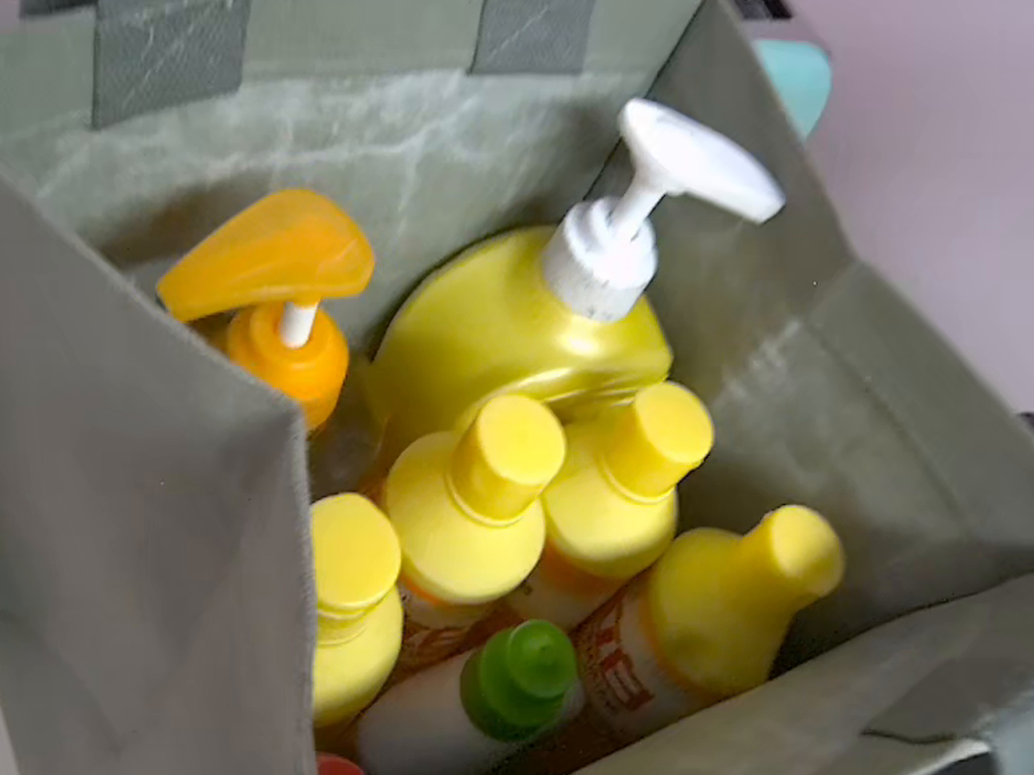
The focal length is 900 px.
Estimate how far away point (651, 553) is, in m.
0.307
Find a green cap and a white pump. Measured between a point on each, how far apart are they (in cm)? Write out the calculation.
Green cap: pixel (517, 675), depth ≈ 27.0 cm
White pump: pixel (597, 263), depth ≈ 29.5 cm
Gap in the image plane ≈ 12.4 cm
Depth gap = 29.5 - 27.0 = 2.5 cm
Straight-line distance = √(gap in the image plane² + depth gap²) = √(12.4² + 2.5²) = 12.6 cm
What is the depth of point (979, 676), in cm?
21.4
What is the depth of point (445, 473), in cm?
26.9
